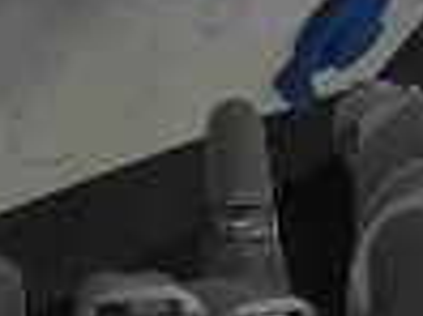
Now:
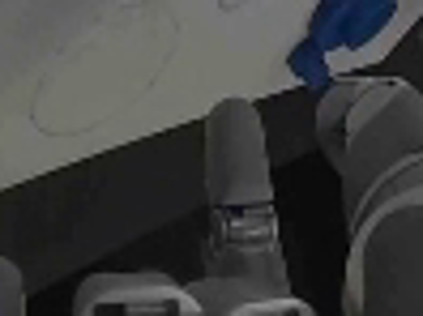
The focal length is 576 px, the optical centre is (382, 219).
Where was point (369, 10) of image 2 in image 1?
[356, 31]
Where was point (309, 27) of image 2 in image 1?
[295, 50]
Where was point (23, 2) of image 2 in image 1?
out of view
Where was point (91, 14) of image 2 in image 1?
[70, 43]
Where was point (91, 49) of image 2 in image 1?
[71, 77]
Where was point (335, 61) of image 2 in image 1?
[323, 83]
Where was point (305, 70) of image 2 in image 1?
[293, 93]
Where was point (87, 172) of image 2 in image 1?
[73, 200]
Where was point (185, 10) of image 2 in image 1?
[166, 36]
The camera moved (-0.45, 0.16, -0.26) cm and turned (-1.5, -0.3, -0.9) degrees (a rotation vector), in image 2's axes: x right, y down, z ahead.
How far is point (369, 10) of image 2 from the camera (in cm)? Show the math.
In image 1: (356, 31)
Lens distortion: too large to triangulate
Depth by eye ≈ 29.8 cm
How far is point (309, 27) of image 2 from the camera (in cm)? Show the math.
In image 1: (295, 50)
Lens distortion: too large to triangulate
Depth by eye ≈ 30.0 cm
